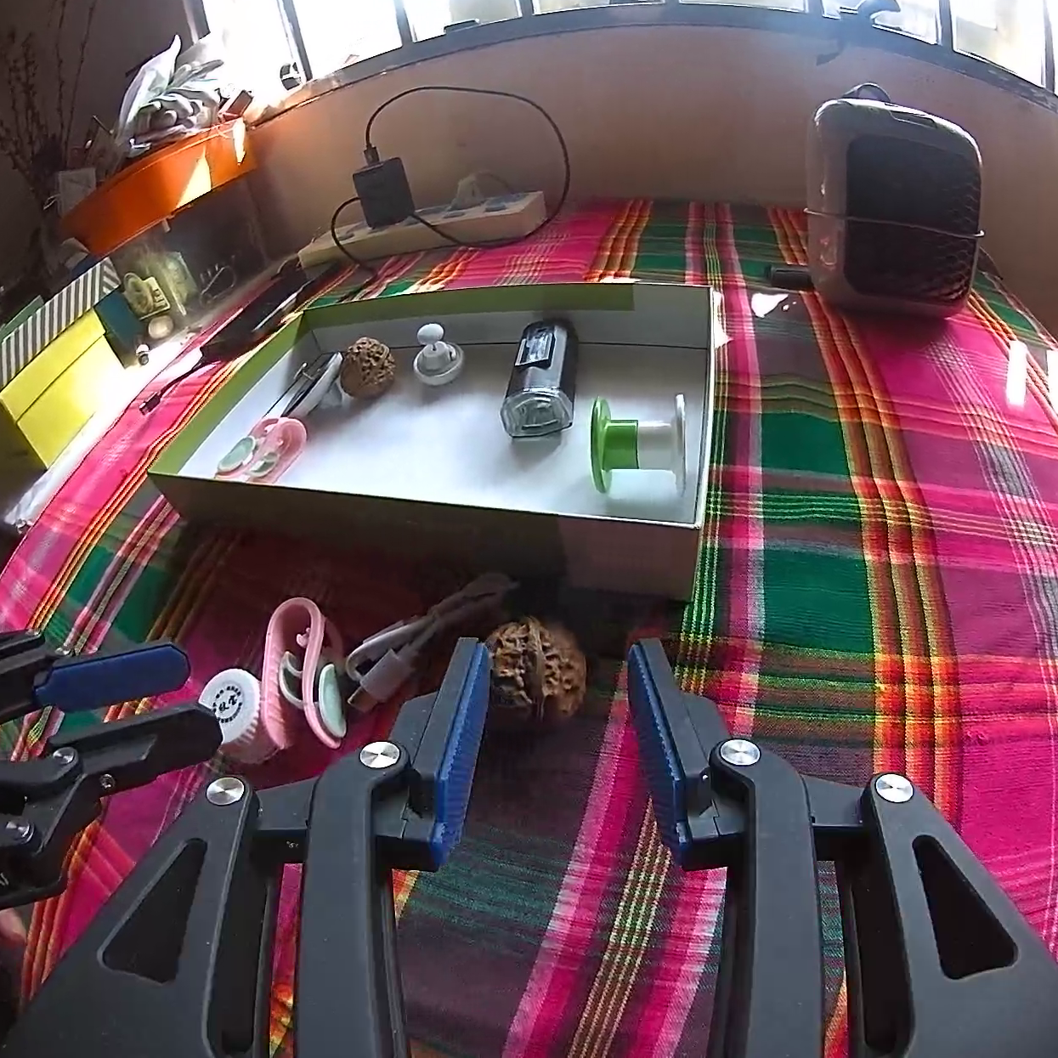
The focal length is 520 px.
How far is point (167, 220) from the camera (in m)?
0.378
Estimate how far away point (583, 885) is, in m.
0.106
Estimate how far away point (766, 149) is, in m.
0.379
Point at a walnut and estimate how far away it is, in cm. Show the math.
Pixel: (535, 660)
Endpoints: (534, 617), (539, 724)
Size in the image = √((539 − 534)² + (724 − 617)²) = 107 px
Real size ≈ 2.8 cm
Depth = focal length × real size / size in the image = 520 × 2.8 / 107 = 13.6 cm
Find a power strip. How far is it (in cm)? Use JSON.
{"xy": [506, 216], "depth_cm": 39.1}
